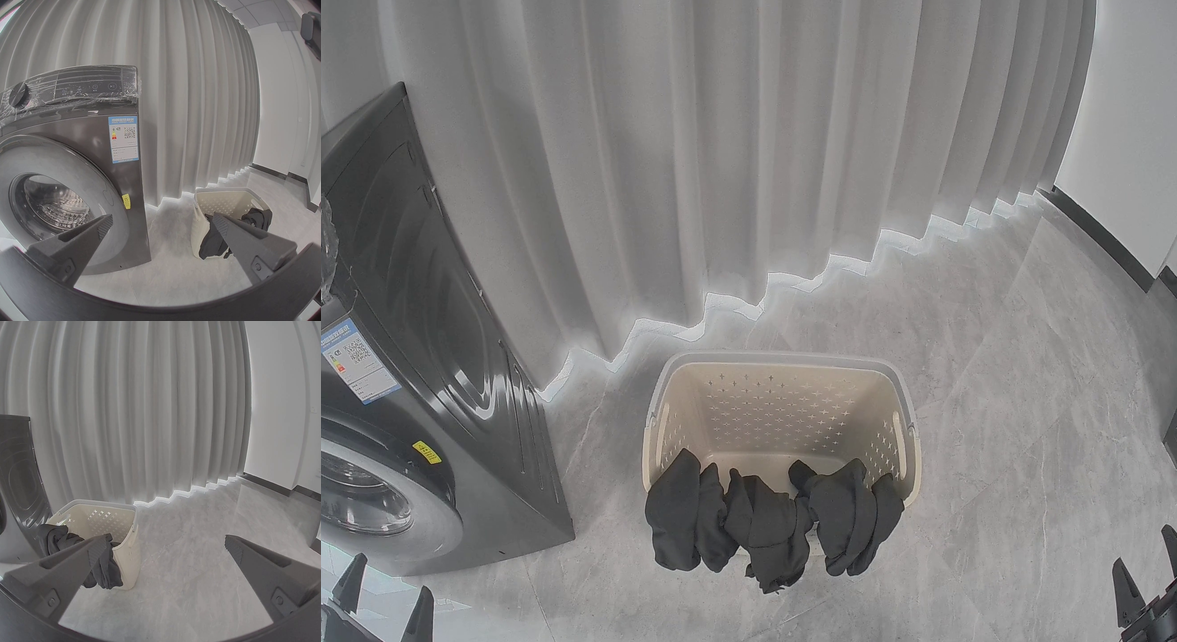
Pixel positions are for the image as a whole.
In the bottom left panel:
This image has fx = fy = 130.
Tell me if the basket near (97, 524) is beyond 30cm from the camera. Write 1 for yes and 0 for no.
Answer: 1
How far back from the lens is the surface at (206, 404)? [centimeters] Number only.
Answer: 106.9
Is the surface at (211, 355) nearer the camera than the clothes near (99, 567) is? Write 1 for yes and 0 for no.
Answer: 0
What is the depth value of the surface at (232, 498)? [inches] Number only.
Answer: 49.1
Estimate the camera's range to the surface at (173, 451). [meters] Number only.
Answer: 1.095
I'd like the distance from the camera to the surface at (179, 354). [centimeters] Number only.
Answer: 81.6
